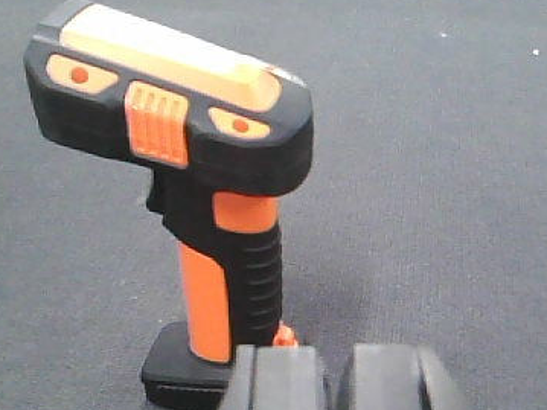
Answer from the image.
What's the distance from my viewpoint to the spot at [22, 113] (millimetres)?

630 millimetres

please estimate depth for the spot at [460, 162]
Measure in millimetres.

540 millimetres

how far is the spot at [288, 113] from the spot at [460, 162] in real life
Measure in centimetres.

29.6 centimetres

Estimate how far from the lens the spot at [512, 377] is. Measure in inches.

14.5 inches

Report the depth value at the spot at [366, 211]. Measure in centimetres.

49.4 centimetres

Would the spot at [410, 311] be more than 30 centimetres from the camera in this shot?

Yes

